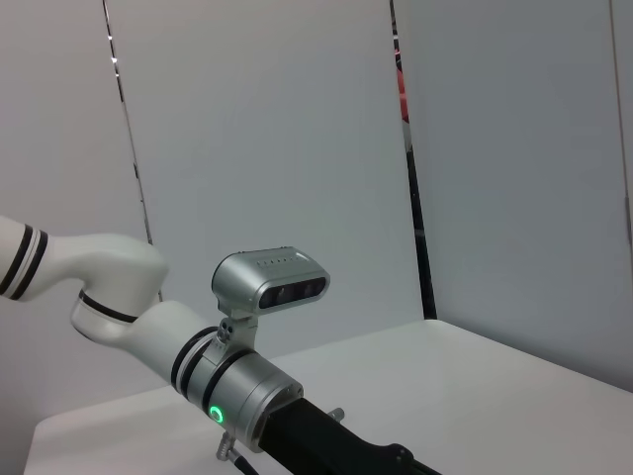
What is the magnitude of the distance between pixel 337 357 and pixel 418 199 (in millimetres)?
287

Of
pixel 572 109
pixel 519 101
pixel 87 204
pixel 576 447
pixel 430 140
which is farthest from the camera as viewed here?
pixel 430 140

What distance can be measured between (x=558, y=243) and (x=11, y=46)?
2.252 feet

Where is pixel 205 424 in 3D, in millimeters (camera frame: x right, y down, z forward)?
(-134, 211, 685)

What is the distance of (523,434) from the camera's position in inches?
22.28

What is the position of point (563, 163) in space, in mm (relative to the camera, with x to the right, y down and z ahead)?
(265, -83, 665)

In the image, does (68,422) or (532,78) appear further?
(68,422)

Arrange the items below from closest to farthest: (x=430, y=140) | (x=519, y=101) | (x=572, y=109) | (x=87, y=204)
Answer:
(x=572, y=109), (x=519, y=101), (x=87, y=204), (x=430, y=140)

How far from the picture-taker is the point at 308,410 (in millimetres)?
435

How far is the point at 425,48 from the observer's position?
85.0cm

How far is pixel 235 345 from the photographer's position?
46.3cm

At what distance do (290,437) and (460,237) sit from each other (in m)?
0.53

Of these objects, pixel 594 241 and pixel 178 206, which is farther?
pixel 178 206

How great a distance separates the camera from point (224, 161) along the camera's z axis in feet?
2.71

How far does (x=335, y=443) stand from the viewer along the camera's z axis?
0.40 m

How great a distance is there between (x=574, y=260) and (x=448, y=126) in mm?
266

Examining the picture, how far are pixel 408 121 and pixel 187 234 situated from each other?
381mm

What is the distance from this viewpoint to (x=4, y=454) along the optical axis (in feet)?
2.50

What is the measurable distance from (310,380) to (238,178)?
0.958ft

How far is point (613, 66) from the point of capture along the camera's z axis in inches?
22.89

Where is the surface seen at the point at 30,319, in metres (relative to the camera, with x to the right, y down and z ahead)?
(-0.368, 0.101, 0.761)

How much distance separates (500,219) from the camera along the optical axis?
781 millimetres

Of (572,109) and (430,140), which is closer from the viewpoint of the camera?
(572,109)
